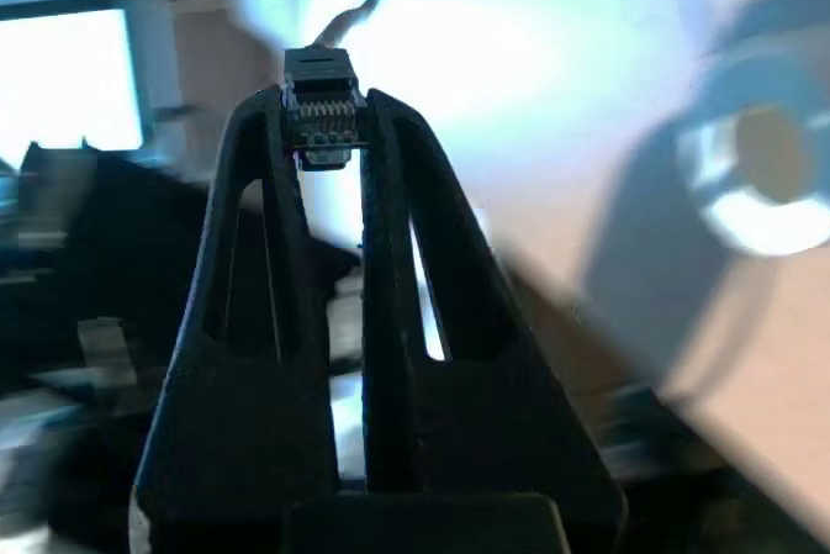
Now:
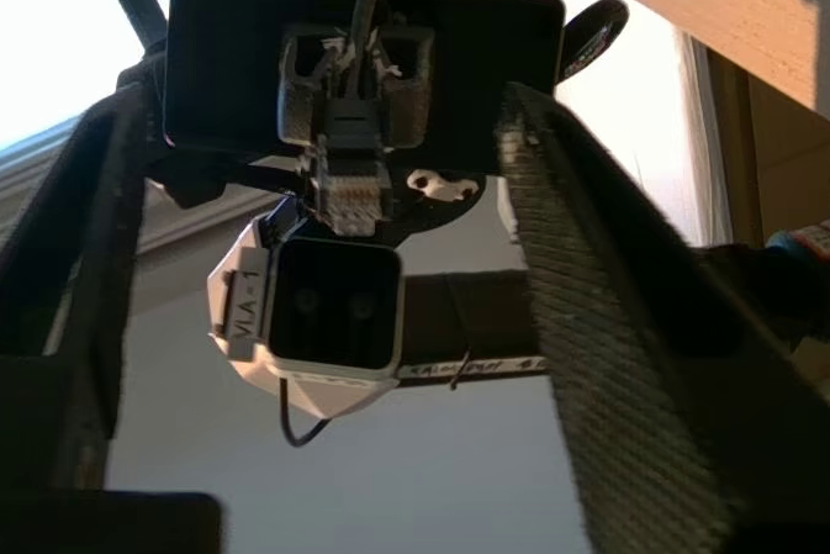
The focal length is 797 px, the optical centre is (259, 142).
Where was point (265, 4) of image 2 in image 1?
moved
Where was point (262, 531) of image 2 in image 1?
out of view
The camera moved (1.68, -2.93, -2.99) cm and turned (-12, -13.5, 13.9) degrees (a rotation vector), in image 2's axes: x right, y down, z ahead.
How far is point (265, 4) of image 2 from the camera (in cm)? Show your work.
Same point in image 1: it moved, so can't triangulate
Depth ≈ 24.6 cm
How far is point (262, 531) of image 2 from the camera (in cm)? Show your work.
Same point in image 1: out of view, so can't triangulate
Depth ≈ 240.2 cm
